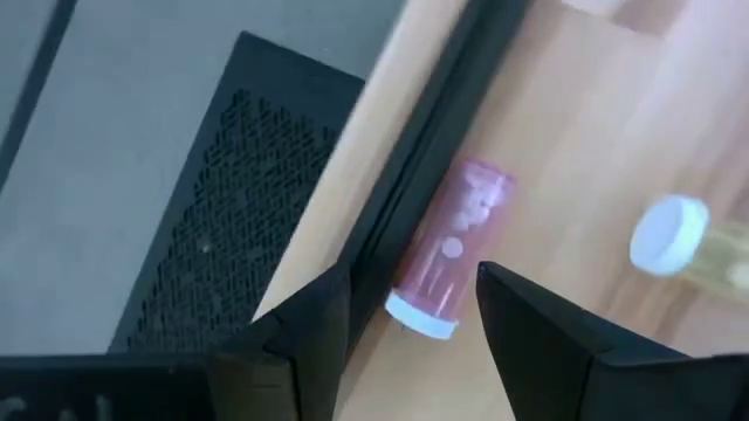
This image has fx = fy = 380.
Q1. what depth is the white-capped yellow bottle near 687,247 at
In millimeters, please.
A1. About 117 mm from the camera.

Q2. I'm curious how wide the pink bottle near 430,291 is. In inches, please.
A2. 1.1 in, roughly.

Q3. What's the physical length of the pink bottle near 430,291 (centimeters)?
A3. Around 6.9 cm, longest side.

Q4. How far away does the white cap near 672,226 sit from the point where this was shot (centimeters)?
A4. The camera is 11.9 cm from the white cap near 672,226.

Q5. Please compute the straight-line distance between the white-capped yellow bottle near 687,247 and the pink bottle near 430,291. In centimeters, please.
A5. I get 8.7 cm.

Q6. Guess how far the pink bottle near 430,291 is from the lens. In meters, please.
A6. It's about 0.154 m away.

